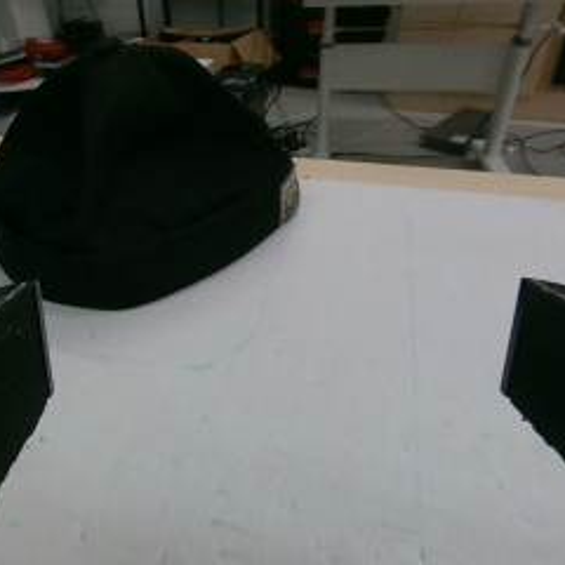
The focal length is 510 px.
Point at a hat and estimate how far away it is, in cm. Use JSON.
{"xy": [140, 182], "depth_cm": 26.8}
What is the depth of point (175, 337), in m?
0.242
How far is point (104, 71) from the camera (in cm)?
26.8
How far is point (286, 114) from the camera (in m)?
2.424
